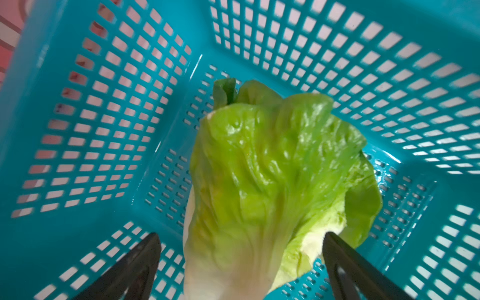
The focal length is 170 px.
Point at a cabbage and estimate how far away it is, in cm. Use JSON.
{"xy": [282, 170], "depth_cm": 8.0}
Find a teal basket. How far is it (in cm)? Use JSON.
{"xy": [117, 66], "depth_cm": 12.5}
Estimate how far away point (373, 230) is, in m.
0.17
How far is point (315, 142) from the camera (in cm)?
8.0
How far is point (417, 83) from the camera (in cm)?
10.1
